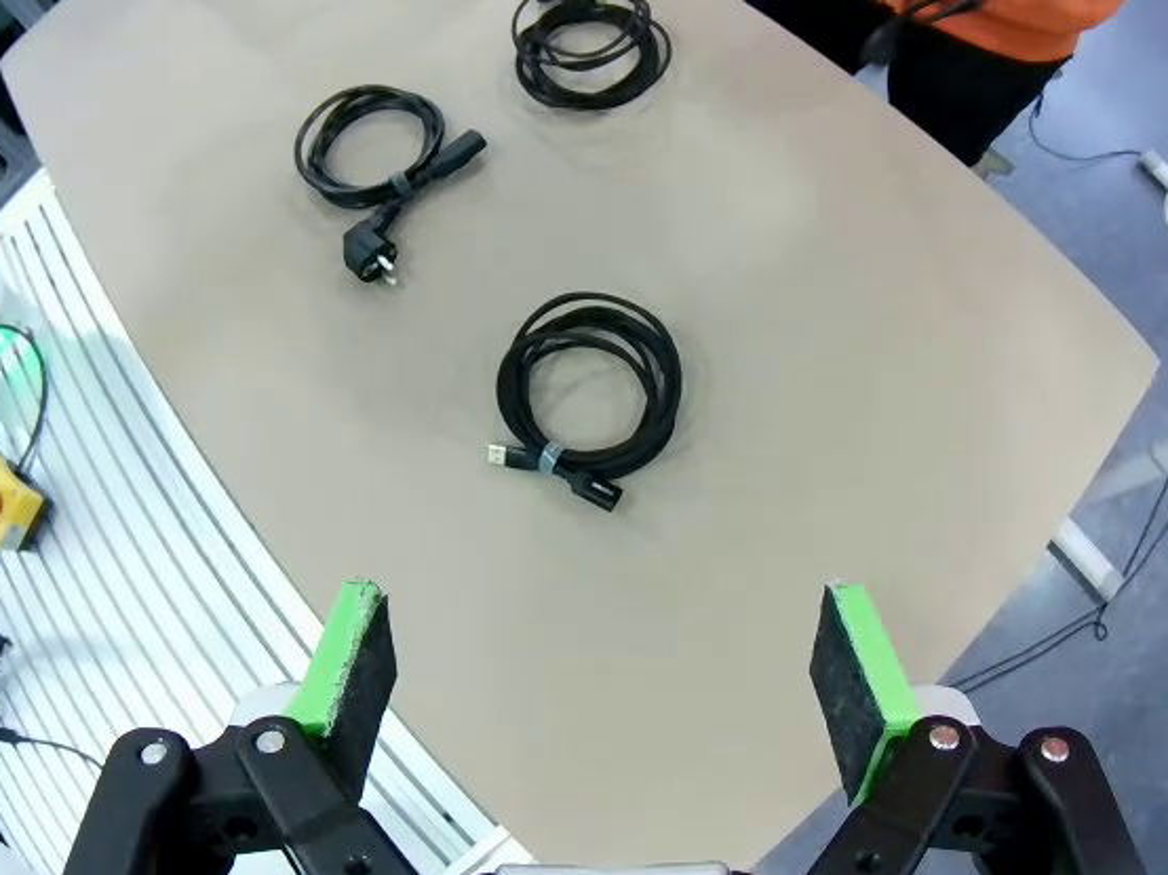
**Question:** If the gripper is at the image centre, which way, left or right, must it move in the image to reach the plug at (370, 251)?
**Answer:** Left

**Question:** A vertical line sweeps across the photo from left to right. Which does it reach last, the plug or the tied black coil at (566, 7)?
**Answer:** The tied black coil

